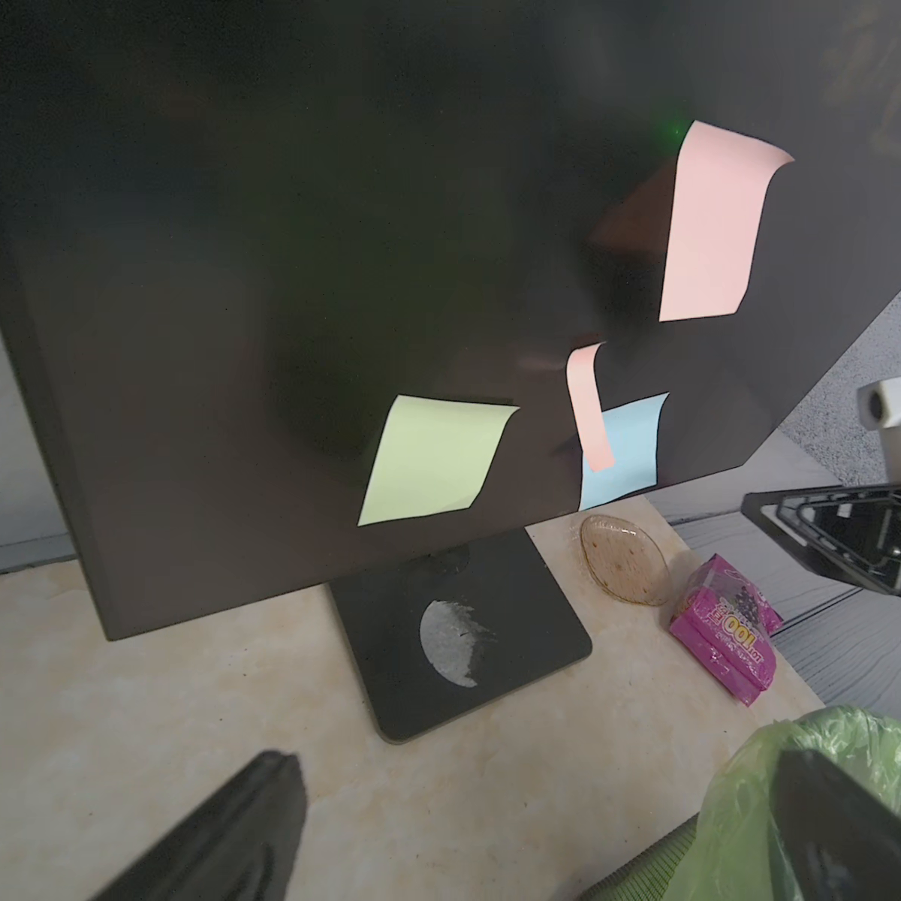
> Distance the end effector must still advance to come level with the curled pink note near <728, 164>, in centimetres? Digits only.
20.6
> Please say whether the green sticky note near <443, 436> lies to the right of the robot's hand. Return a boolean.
false
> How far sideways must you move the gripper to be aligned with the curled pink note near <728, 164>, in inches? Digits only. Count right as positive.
+3.9
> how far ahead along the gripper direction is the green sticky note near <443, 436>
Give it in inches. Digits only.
7.2
